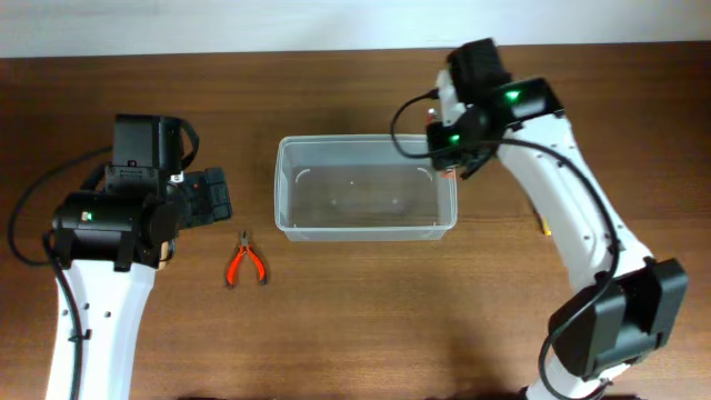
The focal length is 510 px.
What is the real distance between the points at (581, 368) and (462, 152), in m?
0.312
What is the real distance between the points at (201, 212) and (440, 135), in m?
0.338
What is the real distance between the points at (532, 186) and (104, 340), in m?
0.417
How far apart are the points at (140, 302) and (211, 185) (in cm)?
22.4
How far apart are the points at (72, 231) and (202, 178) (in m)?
0.202
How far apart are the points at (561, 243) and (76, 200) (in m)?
0.444
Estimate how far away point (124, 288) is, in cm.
40.9
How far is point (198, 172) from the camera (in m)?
0.604
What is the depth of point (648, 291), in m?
0.479
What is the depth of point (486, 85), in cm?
59.8
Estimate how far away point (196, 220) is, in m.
0.609
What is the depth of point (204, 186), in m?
0.607
